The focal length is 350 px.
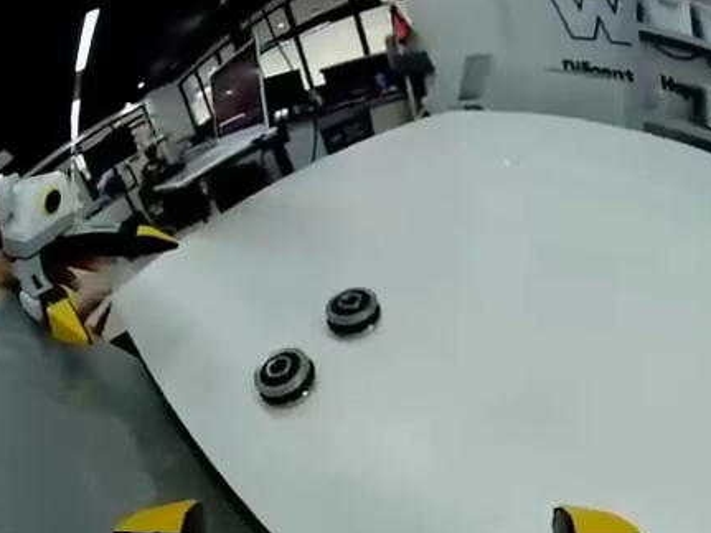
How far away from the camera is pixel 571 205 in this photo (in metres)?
0.374

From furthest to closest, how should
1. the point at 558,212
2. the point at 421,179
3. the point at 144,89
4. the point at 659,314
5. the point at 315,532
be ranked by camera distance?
the point at 144,89
the point at 421,179
the point at 558,212
the point at 659,314
the point at 315,532

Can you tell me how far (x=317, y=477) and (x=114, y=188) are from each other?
4.098 metres

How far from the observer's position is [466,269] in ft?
1.006

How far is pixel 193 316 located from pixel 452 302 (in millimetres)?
281

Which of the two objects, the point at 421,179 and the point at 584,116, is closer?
the point at 421,179

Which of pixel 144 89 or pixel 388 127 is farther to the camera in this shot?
pixel 144 89

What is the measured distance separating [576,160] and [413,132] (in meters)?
0.481

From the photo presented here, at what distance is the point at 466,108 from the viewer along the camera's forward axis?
216.8cm

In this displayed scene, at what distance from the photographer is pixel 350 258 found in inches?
14.75

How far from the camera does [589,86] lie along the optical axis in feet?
2.867

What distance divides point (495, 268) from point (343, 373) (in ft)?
0.546

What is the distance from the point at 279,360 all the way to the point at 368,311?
2.96 inches

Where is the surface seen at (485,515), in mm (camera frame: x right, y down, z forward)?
(63, 118, 128)

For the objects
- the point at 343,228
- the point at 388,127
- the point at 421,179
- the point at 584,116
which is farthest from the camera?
the point at 388,127

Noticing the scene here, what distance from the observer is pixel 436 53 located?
2.189m

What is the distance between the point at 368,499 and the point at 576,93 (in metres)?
1.328

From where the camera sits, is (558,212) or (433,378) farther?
(558,212)

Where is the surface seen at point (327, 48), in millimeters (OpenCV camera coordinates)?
(-356, -2547, 3466)

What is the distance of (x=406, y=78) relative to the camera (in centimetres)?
238.2

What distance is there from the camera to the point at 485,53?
194.7 cm

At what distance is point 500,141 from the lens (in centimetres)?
68.8

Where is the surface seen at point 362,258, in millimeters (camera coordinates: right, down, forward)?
(7, -9, 369)
